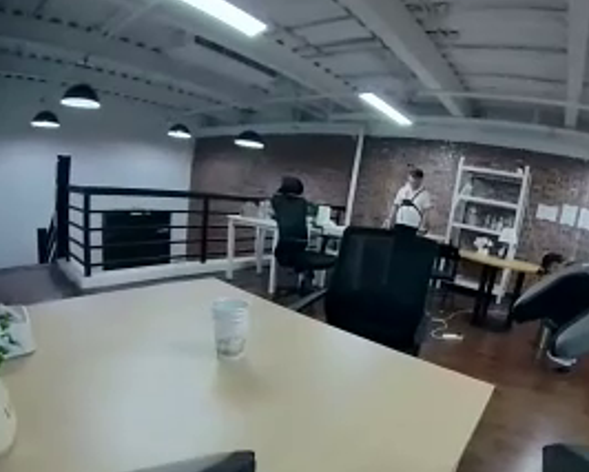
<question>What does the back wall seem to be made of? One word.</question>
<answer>Brick</answer>
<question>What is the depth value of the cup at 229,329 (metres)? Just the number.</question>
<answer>0.62</answer>
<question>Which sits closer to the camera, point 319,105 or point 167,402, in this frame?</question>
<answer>point 167,402</answer>
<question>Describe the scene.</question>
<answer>This is an open office with a light-colored table in the foreground holding a cup, and black office chairs around the room. Farther back, a person in a light top stands near a white shelving unit, with more desks and a black railing to the left. Black dome-shaped lamps and long bright lights hang from the ceiling.</answer>
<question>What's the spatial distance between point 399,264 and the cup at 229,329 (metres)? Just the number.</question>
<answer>1.00</answer>
